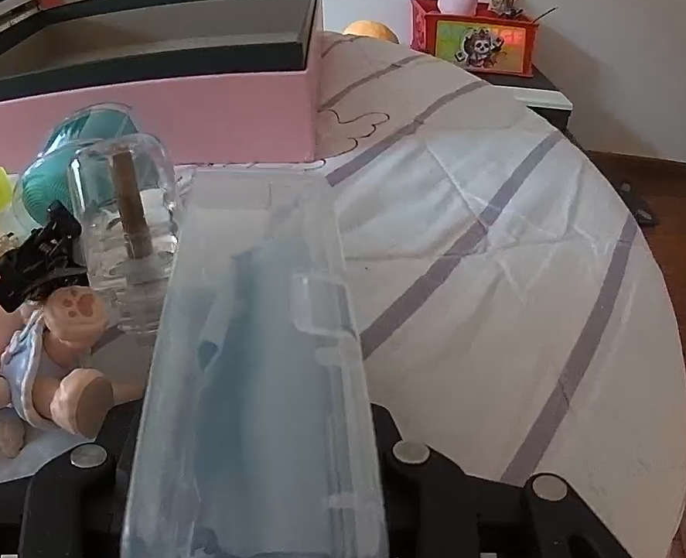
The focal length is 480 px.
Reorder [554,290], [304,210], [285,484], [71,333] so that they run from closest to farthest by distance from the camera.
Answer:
[285,484] → [71,333] → [304,210] → [554,290]

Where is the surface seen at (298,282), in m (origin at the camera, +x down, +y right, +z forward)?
(0.001, -0.010, 0.108)

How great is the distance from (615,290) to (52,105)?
0.879 ft

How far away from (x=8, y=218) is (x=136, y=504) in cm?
16.0

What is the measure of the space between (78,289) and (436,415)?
0.100 metres

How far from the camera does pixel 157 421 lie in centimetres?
8.0

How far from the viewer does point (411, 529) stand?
0.228ft

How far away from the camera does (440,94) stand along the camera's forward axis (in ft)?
0.921

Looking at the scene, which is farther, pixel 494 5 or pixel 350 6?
pixel 350 6

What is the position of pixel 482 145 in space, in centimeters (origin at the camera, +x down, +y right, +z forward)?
(-6.7, 7.5, 23.5)

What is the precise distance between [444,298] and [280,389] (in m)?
0.085

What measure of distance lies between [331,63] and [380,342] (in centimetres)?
25.3

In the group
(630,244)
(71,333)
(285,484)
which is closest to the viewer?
(285,484)

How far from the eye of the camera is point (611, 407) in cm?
12.6

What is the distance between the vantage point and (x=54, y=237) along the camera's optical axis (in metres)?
0.108

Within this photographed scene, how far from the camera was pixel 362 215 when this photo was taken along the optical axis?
0.191 meters

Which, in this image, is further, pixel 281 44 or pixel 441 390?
pixel 281 44

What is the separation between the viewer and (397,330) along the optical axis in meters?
0.149

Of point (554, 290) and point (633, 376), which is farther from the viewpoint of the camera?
point (554, 290)

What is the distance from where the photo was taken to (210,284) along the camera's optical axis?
0.107 m

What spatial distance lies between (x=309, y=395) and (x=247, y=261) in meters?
0.040

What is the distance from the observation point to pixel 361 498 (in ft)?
0.238

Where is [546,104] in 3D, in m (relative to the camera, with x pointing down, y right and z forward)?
(-0.417, 0.531, 1.070)
